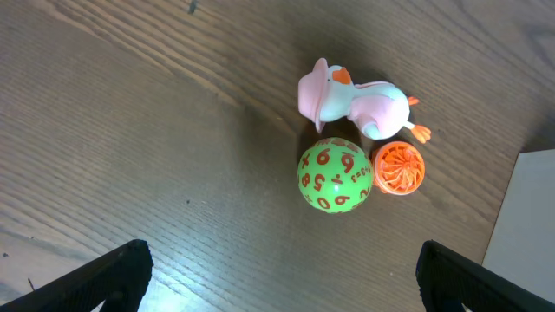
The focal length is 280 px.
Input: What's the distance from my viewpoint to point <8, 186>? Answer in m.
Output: Roughly 0.246 m.
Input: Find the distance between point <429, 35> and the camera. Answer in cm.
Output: Looks like 32.1 cm.
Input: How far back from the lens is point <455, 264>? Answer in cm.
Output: It's roughly 7.7 cm from the lens.
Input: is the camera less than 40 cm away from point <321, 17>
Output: Yep.
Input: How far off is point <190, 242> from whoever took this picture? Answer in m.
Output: Roughly 0.261 m from the viewpoint.
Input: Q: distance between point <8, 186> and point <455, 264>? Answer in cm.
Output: It comes to 33.4 cm.
